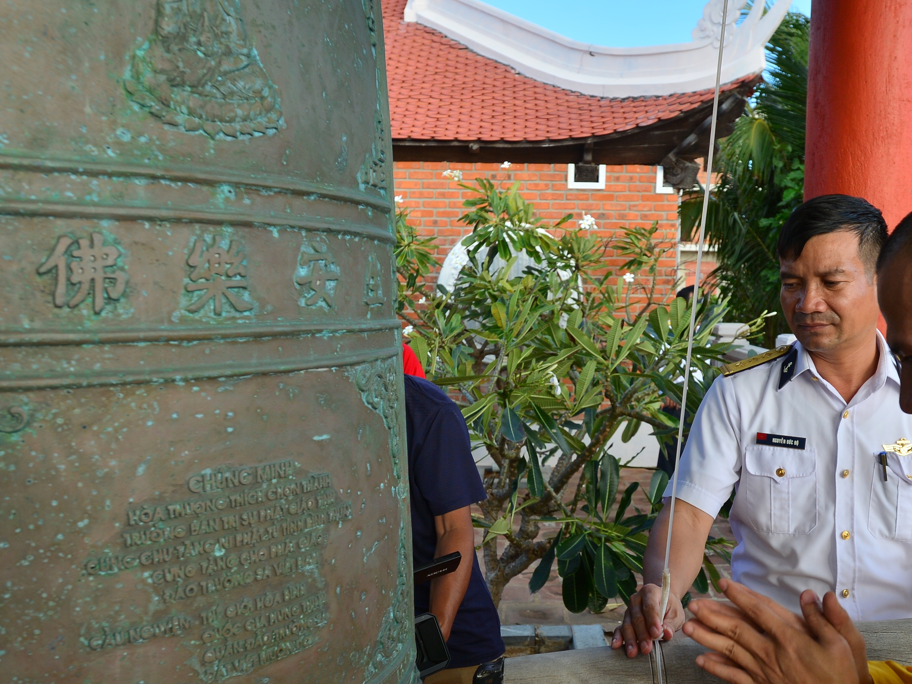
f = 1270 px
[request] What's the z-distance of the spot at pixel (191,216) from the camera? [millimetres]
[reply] 1563 millimetres
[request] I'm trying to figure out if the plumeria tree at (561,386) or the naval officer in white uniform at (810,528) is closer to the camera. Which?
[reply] The naval officer in white uniform
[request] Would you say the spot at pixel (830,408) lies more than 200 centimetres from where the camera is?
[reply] Yep
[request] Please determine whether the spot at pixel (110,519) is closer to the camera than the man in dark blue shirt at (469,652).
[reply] Yep
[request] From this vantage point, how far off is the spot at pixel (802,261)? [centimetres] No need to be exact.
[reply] 259 centimetres
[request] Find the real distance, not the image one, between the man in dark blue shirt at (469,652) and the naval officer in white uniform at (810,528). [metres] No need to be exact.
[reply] 0.84 metres
